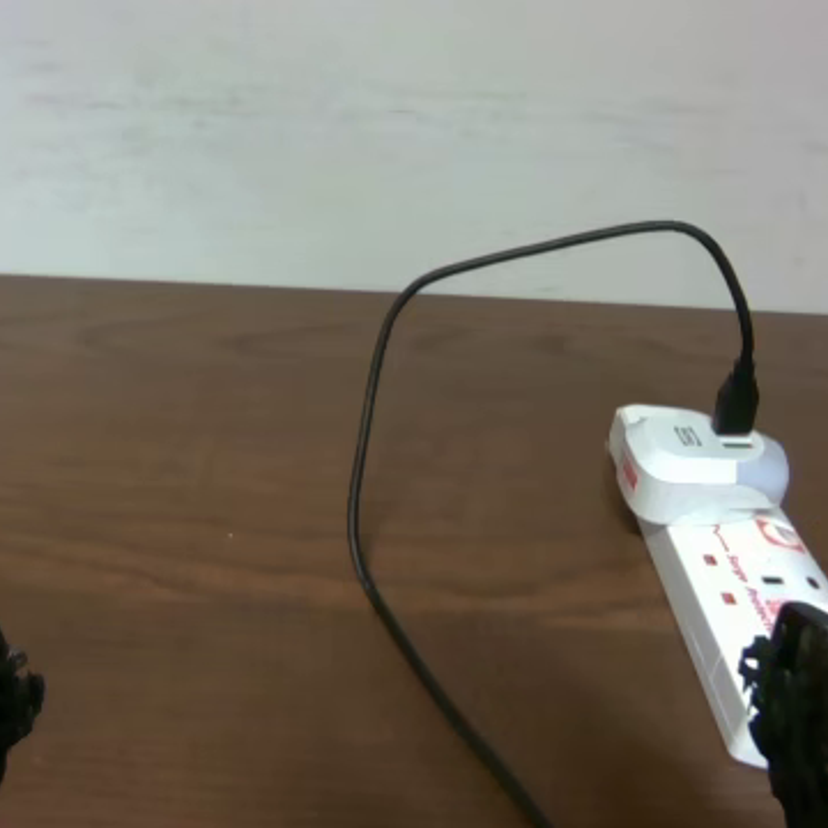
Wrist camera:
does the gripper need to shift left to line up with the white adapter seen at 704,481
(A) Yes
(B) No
B
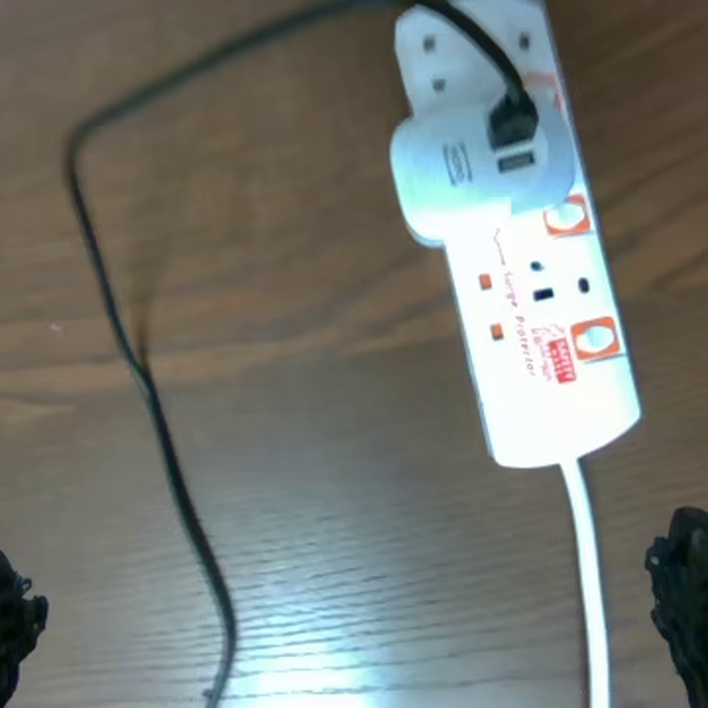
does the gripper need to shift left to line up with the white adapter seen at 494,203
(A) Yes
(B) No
B
